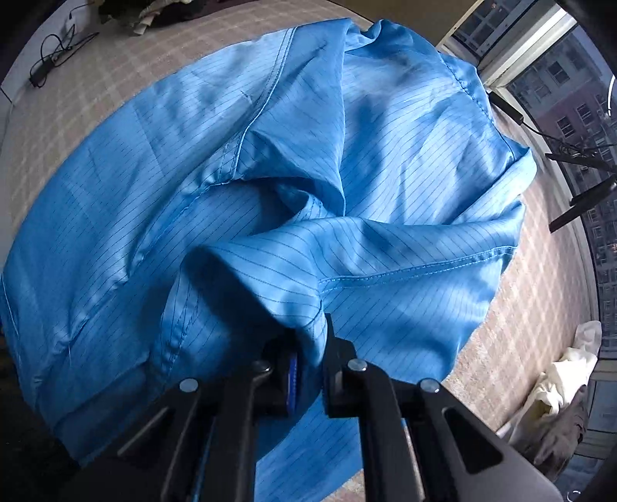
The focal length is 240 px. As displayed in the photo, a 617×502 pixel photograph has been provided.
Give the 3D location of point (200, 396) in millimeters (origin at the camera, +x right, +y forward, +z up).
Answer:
(-35, 61, -45)

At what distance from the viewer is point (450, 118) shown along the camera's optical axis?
0.467 feet

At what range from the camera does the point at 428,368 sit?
4.04 inches

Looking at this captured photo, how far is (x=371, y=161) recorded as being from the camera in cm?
12.1

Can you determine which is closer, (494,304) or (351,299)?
(351,299)

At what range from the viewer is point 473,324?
4.48 inches

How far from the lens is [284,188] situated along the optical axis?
0.366 feet

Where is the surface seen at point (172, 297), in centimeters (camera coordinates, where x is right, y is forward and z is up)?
(-5.7, 8.6, -1.7)

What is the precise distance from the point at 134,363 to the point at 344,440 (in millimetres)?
114

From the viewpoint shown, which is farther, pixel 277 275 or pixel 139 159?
pixel 139 159

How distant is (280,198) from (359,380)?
89 mm

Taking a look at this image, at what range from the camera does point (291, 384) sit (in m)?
0.070

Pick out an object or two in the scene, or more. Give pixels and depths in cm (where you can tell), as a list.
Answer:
- charger cable (46,66)
- garment (270,155): 11.0 cm

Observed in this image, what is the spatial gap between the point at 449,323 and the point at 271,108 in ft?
0.515

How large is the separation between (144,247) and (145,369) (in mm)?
66

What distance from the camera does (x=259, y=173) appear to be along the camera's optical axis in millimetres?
112

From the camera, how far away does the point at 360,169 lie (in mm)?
121

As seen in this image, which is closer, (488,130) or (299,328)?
(299,328)
